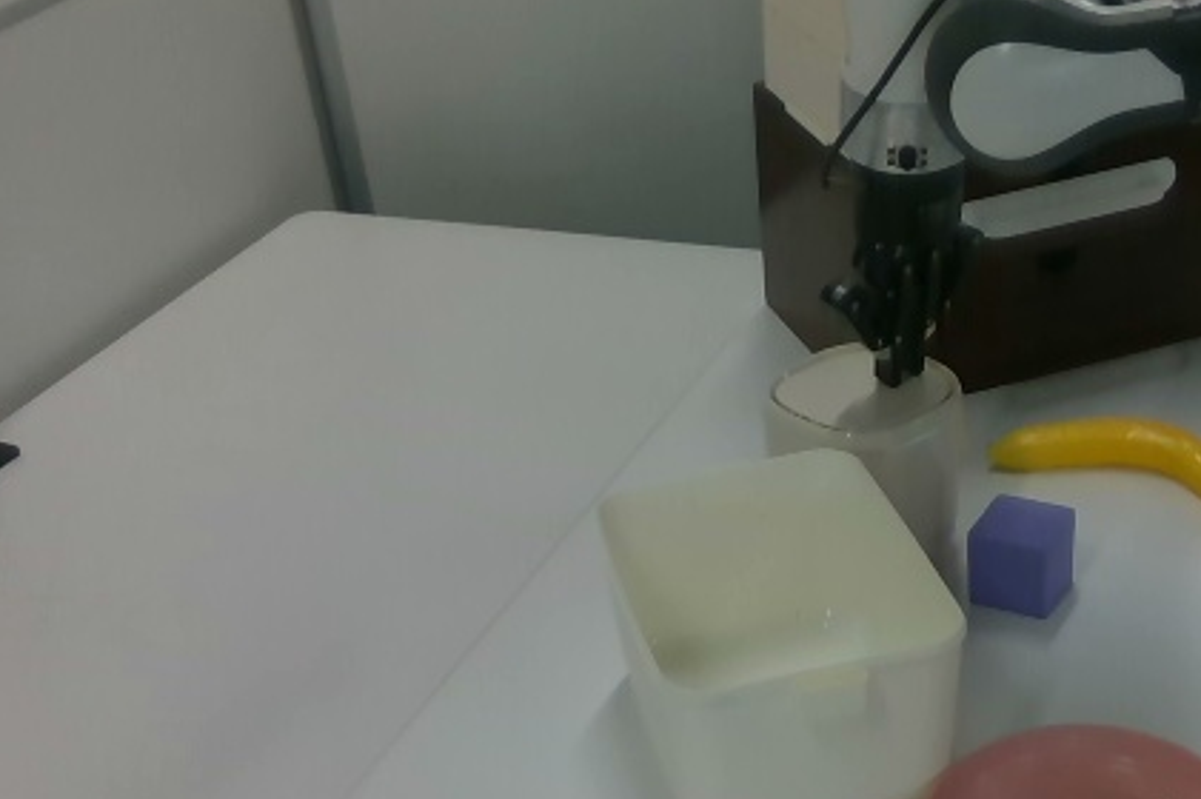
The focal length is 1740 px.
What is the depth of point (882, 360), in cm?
122.6
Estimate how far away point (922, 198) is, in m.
1.111
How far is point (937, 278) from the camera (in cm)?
119.2
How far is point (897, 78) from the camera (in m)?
1.050
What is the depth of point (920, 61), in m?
1.041
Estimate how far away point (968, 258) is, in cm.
121.1
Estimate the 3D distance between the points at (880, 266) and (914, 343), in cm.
10.0
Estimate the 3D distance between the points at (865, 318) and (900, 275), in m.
0.036
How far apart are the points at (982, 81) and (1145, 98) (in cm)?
8.7
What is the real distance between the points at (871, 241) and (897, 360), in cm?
10.6
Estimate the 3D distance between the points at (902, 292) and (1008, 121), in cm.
23.9
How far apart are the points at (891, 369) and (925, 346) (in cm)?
3.0
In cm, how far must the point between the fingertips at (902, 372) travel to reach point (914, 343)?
2.3
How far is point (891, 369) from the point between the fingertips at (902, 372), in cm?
2.4
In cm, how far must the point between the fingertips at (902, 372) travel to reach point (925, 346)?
2.7
